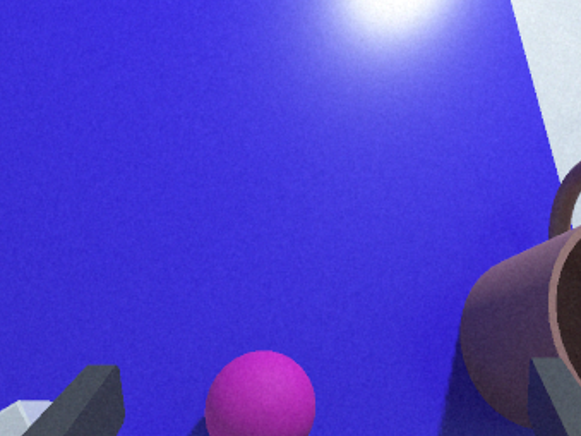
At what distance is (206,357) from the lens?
27.5 cm

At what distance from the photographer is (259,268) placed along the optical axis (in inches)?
11.32

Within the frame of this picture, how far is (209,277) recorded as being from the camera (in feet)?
0.930

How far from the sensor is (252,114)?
30.7cm

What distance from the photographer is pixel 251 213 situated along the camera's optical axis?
0.963 feet

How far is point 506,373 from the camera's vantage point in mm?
253

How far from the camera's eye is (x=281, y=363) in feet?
0.804

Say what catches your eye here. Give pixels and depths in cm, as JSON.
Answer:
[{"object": "ball", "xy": [259, 409], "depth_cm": 23.2}]

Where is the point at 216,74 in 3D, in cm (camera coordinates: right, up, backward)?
(-3.5, 6.9, -31.0)

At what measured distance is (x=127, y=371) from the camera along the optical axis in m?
0.269

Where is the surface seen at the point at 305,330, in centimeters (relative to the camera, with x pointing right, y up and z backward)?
(0.7, -4.9, -28.3)
